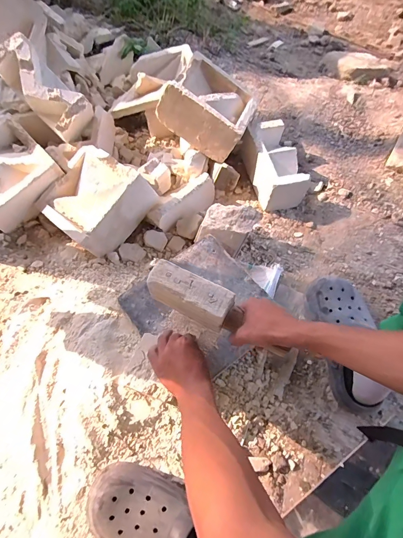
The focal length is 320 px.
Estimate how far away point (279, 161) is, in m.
0.765
